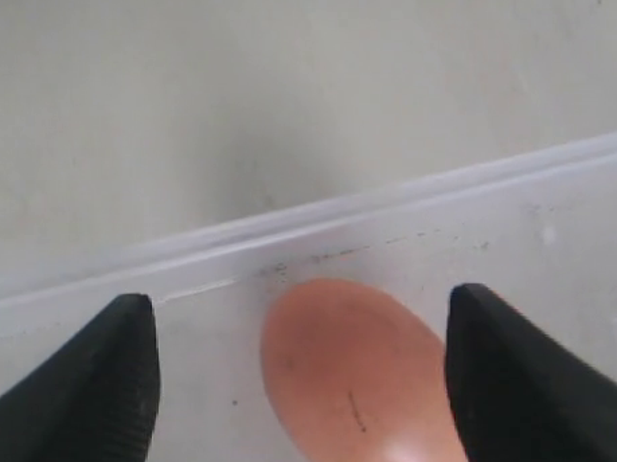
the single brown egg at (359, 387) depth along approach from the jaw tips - 1.6cm
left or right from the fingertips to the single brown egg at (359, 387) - right
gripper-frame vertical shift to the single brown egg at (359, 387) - 2.4cm down
